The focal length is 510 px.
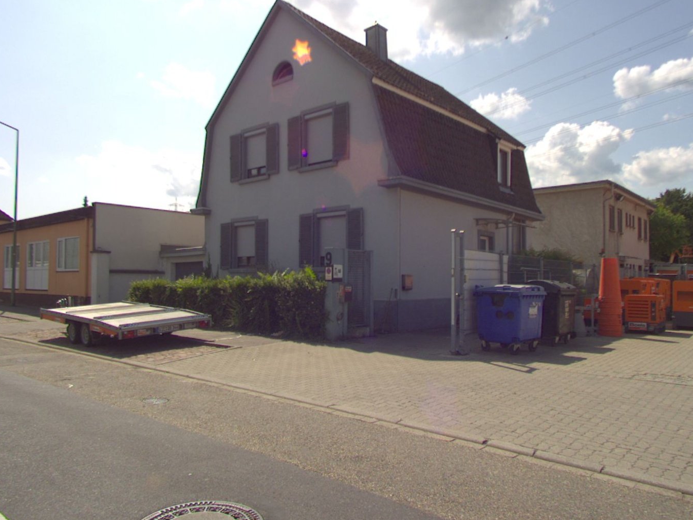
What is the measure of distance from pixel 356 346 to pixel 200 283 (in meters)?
10.3

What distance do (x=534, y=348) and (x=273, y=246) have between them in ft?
31.3

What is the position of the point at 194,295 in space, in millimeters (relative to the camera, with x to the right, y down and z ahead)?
(-5145, 1154, 17326)

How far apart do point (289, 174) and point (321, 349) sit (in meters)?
6.98

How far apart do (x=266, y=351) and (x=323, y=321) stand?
174cm

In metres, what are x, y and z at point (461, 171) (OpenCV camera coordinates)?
(3.84, -2.88, 17.26)

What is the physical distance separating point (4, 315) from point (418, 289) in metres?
22.3

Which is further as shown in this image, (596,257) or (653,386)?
(596,257)

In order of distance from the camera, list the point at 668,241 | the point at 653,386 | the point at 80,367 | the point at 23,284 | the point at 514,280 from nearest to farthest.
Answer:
the point at 653,386 < the point at 80,367 < the point at 514,280 < the point at 23,284 < the point at 668,241

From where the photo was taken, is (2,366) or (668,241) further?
(668,241)

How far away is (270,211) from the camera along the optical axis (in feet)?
56.6

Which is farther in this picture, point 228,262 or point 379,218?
point 228,262

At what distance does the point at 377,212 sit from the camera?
14334mm

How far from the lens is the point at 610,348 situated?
1409 cm

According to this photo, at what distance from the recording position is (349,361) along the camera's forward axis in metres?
10.9

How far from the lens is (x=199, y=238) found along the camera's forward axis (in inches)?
906

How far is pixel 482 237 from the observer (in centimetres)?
1781

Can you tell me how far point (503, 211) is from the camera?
18816 mm

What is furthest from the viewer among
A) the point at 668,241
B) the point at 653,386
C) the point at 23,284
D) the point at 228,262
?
the point at 668,241

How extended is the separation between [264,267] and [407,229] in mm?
5475

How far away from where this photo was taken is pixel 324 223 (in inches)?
613

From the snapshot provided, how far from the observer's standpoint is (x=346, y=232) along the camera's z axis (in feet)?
48.9

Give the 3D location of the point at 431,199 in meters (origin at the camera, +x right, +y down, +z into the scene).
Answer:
(2.40, -1.65, 14.52)
